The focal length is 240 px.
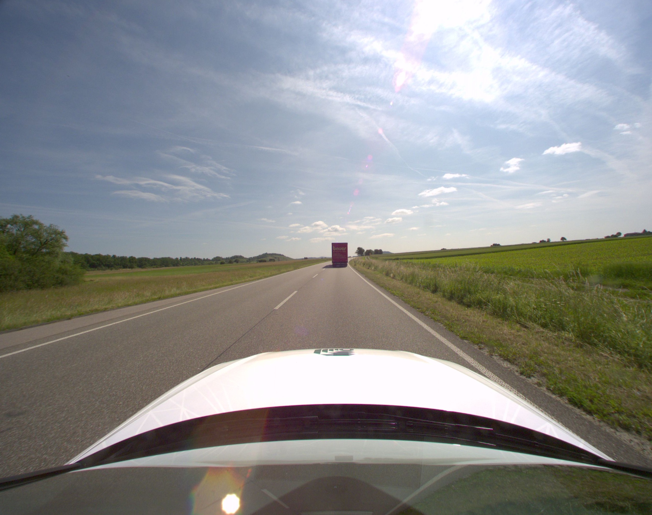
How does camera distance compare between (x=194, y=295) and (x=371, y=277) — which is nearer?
(x=194, y=295)

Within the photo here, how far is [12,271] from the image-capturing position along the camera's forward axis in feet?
104

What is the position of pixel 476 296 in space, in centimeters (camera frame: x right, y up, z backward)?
(455, -124, -761)

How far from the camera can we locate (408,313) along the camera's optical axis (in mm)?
6450

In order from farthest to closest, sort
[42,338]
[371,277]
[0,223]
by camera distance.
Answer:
[0,223]
[371,277]
[42,338]

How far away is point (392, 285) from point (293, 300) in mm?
5951

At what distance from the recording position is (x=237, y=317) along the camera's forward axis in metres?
6.37

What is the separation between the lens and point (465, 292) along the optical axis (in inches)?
318

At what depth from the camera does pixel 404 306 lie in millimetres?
7473

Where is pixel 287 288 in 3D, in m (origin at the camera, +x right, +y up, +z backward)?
(-2.20, -1.65, -12.58)

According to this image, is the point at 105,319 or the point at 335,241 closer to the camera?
the point at 105,319

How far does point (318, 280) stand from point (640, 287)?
14.2 m

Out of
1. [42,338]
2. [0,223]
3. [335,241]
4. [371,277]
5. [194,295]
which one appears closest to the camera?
[42,338]

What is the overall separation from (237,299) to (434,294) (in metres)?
7.76

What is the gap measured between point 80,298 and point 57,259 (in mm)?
54071

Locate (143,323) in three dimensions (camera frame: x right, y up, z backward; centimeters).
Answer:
(-470, -167, -612)

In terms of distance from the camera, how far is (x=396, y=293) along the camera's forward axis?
10.2 metres

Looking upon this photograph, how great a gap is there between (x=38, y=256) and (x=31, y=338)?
6391 centimetres

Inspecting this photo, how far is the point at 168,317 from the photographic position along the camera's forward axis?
670cm

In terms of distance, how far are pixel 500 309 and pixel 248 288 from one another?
36.2 ft

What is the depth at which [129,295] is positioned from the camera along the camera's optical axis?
1621cm

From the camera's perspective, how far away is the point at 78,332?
17.9 feet

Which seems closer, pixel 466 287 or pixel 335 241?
pixel 466 287
